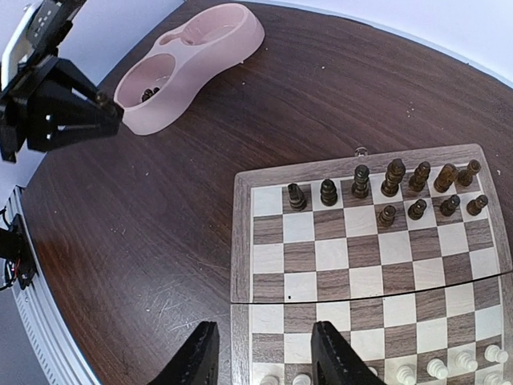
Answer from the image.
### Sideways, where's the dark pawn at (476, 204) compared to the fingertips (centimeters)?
right: 20.1 centimeters

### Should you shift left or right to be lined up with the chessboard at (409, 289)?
right

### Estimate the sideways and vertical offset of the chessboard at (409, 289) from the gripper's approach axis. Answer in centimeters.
right: 13.2 centimeters, down: 7.9 centimeters

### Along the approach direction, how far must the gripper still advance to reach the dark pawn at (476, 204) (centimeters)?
11.6 centimeters

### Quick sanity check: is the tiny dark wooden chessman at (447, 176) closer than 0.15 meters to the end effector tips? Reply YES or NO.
NO

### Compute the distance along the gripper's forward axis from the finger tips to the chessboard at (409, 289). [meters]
0.094 meters

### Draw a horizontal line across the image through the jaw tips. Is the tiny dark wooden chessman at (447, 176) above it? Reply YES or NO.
YES

